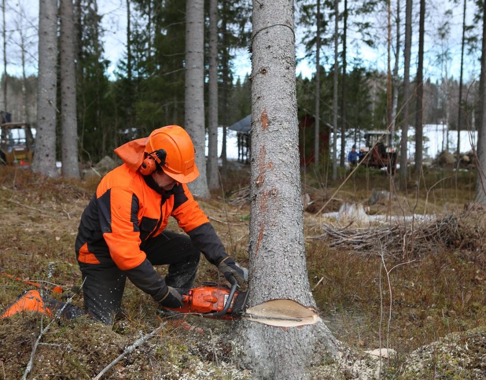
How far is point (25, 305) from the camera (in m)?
2.928
